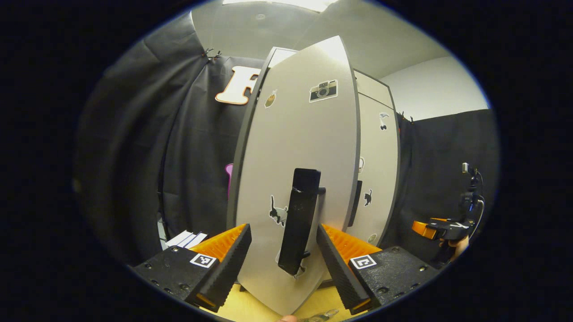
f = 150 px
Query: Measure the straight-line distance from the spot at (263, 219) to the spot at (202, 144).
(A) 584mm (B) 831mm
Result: A
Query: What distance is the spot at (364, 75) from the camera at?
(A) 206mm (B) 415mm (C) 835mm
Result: B
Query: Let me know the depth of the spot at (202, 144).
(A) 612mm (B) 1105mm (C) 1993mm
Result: A
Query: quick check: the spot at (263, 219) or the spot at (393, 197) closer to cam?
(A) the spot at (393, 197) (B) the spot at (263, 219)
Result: B
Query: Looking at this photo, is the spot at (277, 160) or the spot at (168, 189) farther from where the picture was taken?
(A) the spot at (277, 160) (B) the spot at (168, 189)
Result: B
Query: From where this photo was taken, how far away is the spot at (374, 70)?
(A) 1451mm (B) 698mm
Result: A
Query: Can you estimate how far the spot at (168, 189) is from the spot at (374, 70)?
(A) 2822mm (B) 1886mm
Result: A
